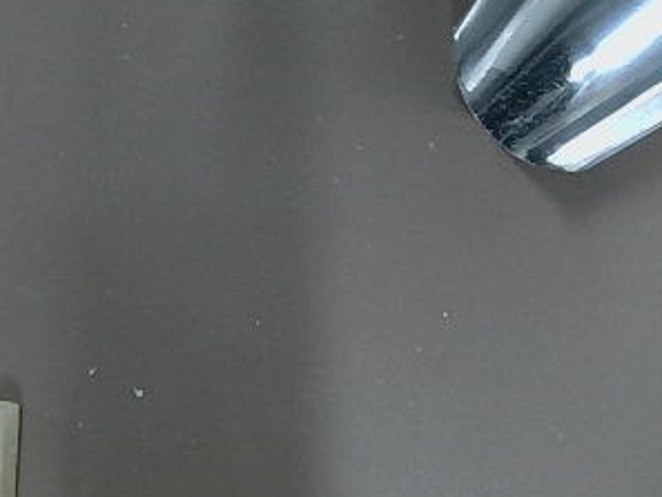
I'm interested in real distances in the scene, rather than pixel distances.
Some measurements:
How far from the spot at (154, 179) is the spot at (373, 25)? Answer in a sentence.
The distance separating the spot at (373, 25) and the spot at (154, 179) is roughly 10 cm.
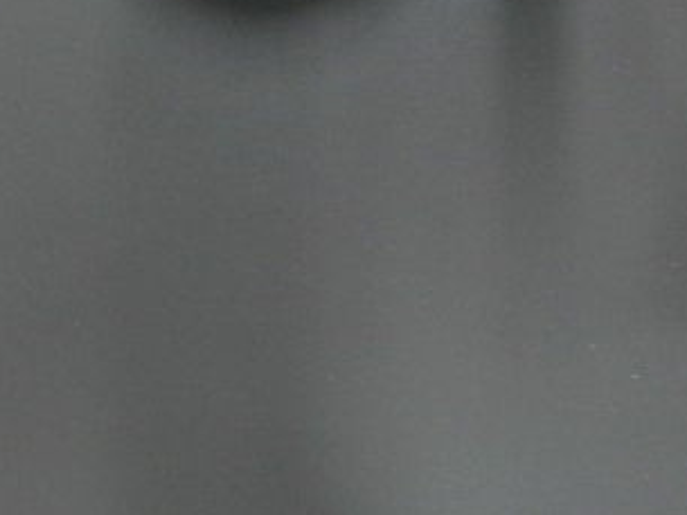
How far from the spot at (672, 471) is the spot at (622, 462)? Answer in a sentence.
The distance separating the spot at (622, 462) and the spot at (672, 471) is roughly 2 cm.
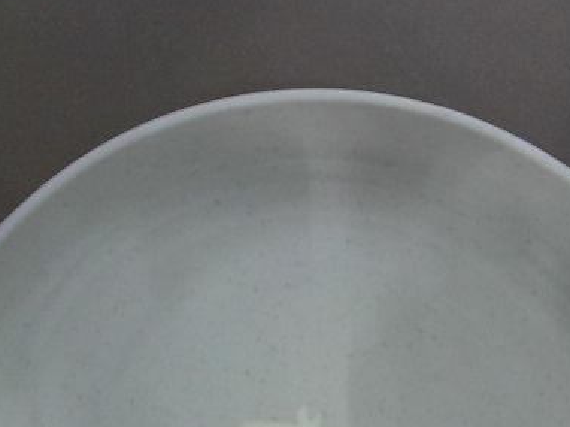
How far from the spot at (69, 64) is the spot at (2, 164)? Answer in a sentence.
The distance separating the spot at (2, 164) and the spot at (69, 64) is roughly 3 cm.
